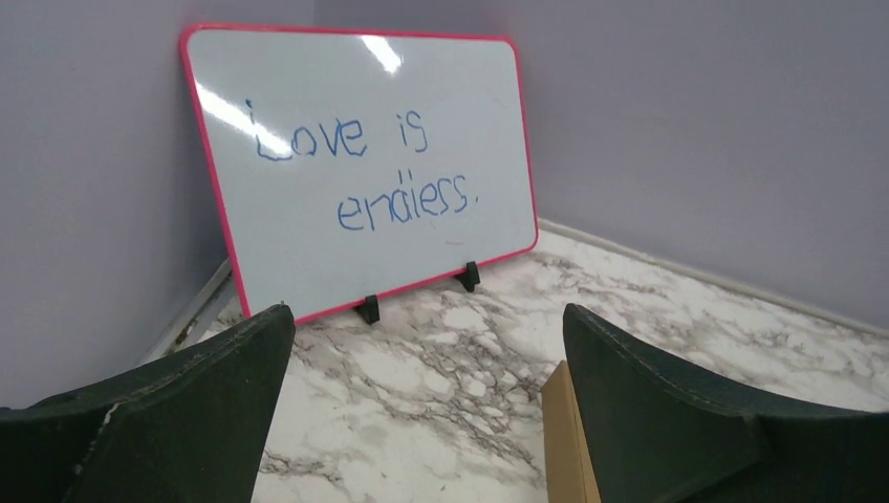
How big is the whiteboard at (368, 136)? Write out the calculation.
Physical size ≈ 29.5 cm
Endpoints: (343, 31), (404, 288)
Size in the image = √((404 − 343)² + (288 − 31)²) = 264 px
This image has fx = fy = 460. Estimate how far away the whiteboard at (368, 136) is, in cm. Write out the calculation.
Depth = focal length × physical size / size in the image = 460 × 29.5 / 264 = 51.4 cm
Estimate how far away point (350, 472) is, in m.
0.404
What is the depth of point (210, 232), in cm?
53.0
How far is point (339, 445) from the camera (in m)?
0.418
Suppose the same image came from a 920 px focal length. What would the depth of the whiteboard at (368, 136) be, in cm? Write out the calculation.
Depth = focal length × physical size / size in the image = 920 × 29.5 / 264 = 102.8 cm
